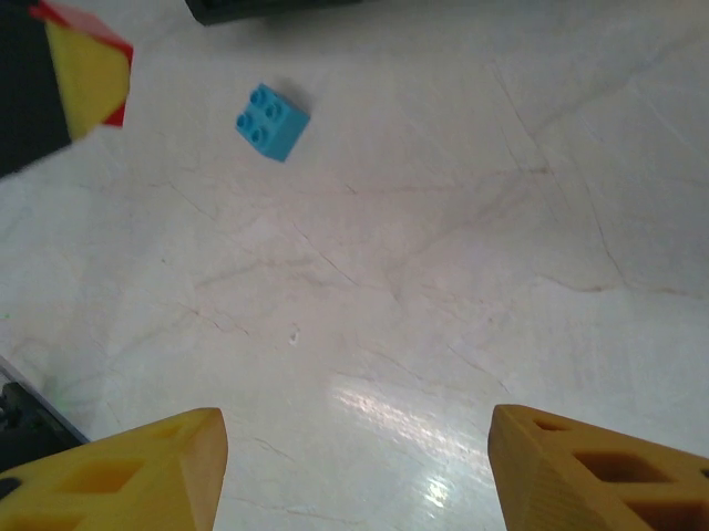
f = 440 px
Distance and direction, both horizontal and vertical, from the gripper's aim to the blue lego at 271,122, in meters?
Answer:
0.046 metres left, then 0.037 metres up
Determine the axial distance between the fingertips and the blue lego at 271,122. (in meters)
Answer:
about 0.190 metres
